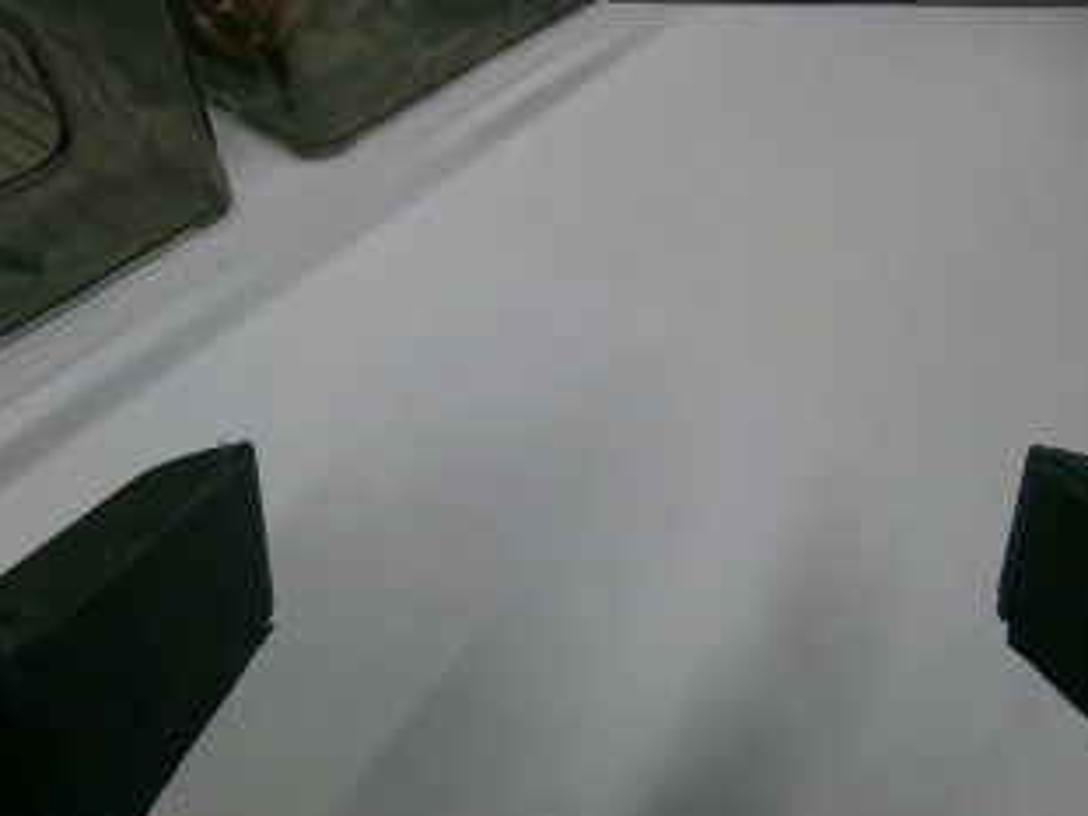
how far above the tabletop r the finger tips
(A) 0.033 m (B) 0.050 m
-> A
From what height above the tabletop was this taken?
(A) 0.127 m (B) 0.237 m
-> A
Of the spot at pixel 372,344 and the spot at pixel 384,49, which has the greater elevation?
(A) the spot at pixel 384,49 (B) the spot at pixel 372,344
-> A
